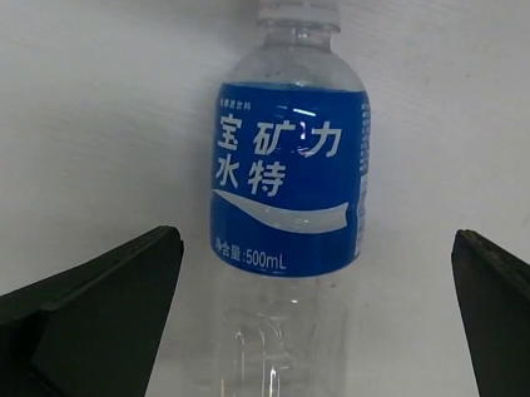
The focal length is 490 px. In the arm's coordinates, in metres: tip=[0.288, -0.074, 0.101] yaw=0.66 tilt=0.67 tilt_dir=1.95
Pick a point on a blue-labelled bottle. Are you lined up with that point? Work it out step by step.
Blue-labelled bottle: pixel (292, 107)
Where the gripper would land if it went straight down: (301, 213)
Offset right in the picture ≈ -0.002 m
Offset up in the picture ≈ 0.037 m
Picture right, in the arm's axes = (cos(yaw), sin(yaw)) = (cos(0.66), sin(0.66)) = (0.790, 0.613)
Picture up, in the arm's axes = (-sin(yaw), cos(yaw)) = (-0.613, 0.790)
Move = offset right × picture right + offset up × picture up = -0.002 × (0.790, 0.613) + 0.037 × (-0.613, 0.790) = (-0.024, 0.028) m
New position = tip + move = (0.288, -0.074) + (-0.024, 0.028) = (0.264, -0.046) m
Length of the move = √((-0.024)² + 0.028²) = 0.037 m
Lined up (within 0.02 m)? 0.037 ≥ 0.02, so no
